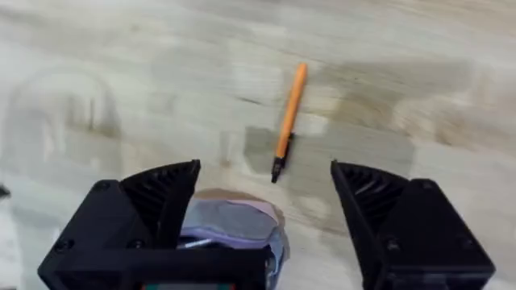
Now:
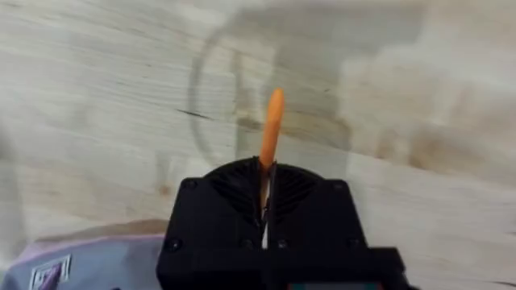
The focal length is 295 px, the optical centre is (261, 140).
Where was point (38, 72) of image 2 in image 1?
[143, 74]
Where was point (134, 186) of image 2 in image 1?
[203, 159]
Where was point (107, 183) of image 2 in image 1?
[183, 157]
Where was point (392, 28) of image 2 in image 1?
[408, 25]
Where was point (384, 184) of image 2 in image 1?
[414, 160]
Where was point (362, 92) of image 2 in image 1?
[387, 78]
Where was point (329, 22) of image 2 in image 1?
[355, 24]
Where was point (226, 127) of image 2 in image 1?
[275, 111]
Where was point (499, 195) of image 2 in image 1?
out of view
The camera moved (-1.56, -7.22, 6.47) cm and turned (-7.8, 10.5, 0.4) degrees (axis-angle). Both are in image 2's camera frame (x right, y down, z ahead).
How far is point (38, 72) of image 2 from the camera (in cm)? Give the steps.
Match in image 1: (143, 74)
Lens distortion: small
Without the rotation = (143, 74) rotated by (7.8, -10.5, -0.4) degrees = (67, 22)
Shift in y = 22 - 72 = -50 px
Pixels from centre = 22 - 140 = -118 px
Depth = (focal length * move down - pixels from centre * move ahead) / shift = (295 * (-7.22) - (-118) * 6.47) / (-50) = (-2129.9 - (-763.46)) / (-50) = -1366.44 / (-50) = 27.3 cm
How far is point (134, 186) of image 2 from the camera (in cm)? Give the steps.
Match in image 1: (203, 159)
Lens distortion: small
Without the rotation = (203, 159) rotated by (7.8, -10.5, -0.4) degrees = (144, 119)
Shift in y = 119 - 186 = -67 px
Pixels from centre = 119 - 140 = -21 px
Depth = (focal length * move down - pixels from centre * move ahead) / shift = (295 * (-7.22) - (-21) * 6.47) / (-67) = (-2129.9 - (-135.87)) / (-67) = -1994.03 / (-67) = 29.8 cm
